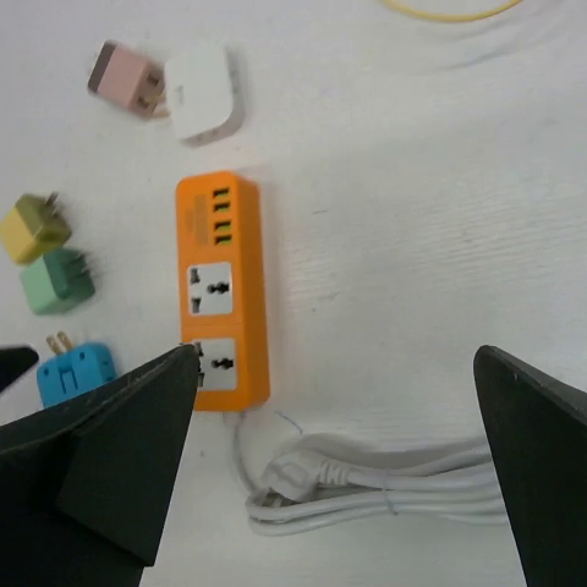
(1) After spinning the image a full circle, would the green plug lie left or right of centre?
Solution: Left
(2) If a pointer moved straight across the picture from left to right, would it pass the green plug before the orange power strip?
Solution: Yes
